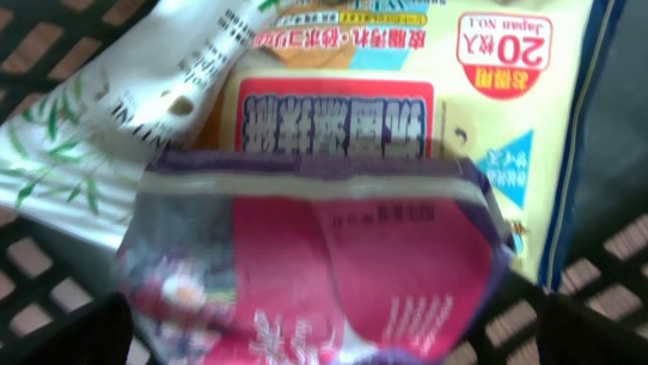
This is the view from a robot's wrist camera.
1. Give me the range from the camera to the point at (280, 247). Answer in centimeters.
10.5
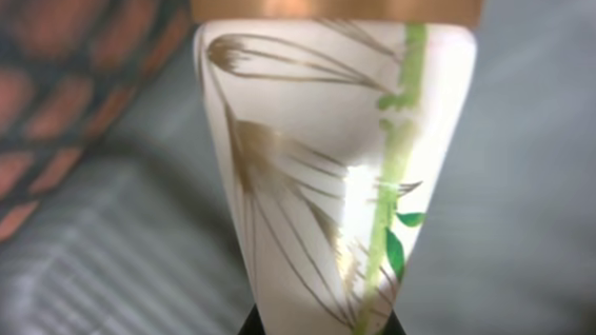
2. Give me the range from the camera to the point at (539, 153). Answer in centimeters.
13.9
